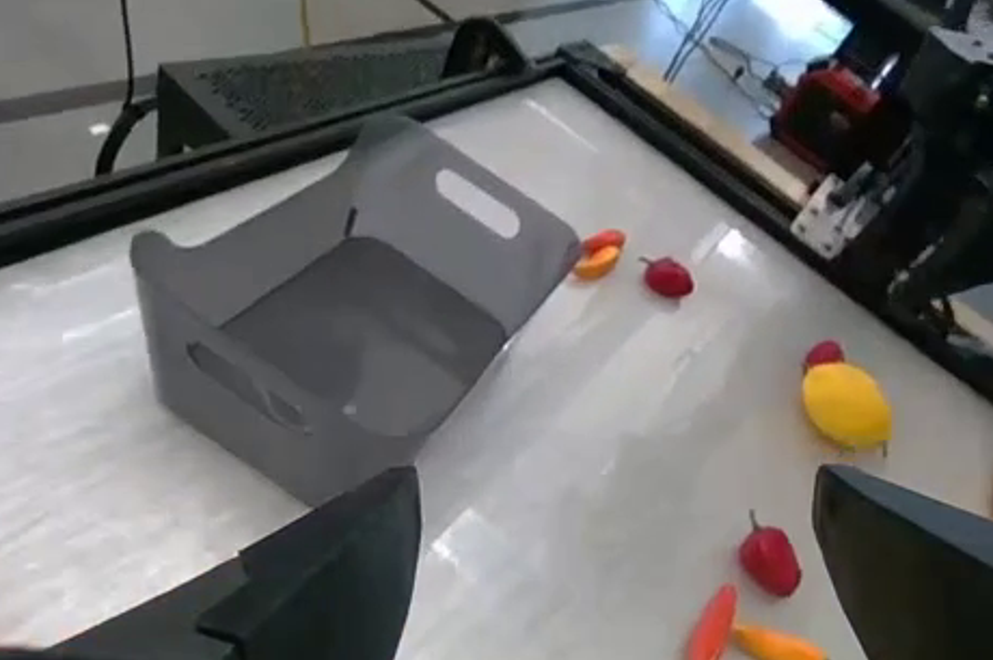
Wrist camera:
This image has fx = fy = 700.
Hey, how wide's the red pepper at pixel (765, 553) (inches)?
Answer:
About 1.5 inches.
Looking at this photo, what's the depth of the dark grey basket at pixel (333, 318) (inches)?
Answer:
About 15.2 inches.
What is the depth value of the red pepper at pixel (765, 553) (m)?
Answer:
About 0.386 meters.
